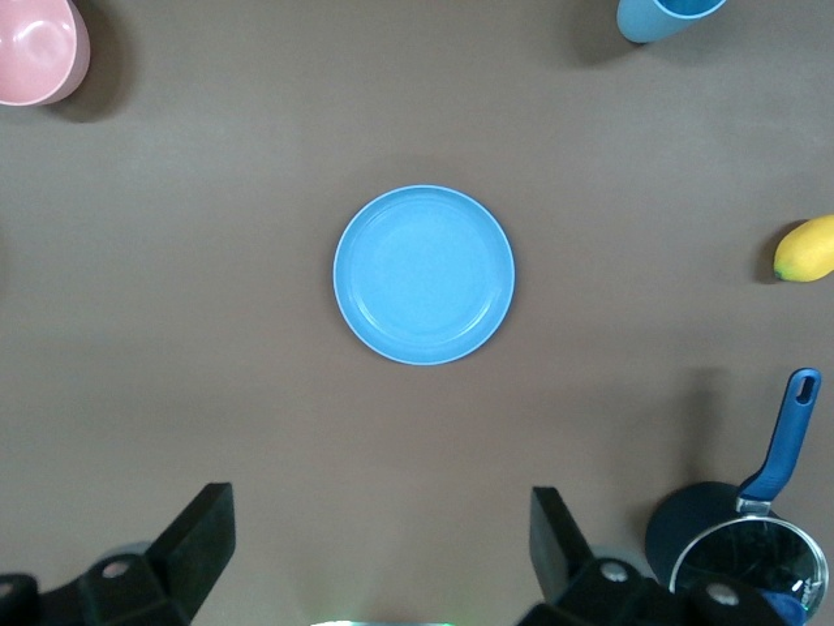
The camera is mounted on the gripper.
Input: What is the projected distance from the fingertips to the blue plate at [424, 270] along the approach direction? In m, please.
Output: 0.410m
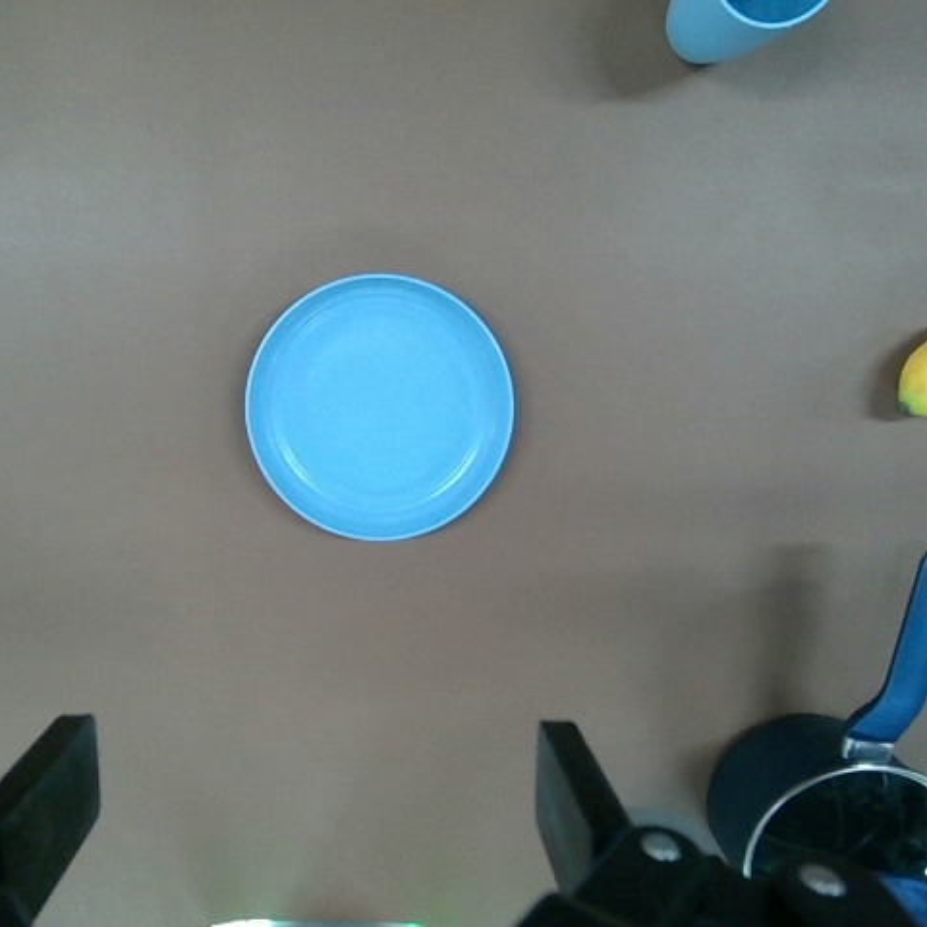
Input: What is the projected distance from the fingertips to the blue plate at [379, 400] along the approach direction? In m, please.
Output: 0.410m
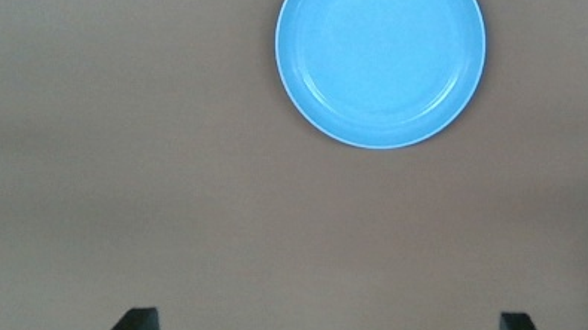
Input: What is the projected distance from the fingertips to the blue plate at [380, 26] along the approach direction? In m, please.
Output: 0.403m
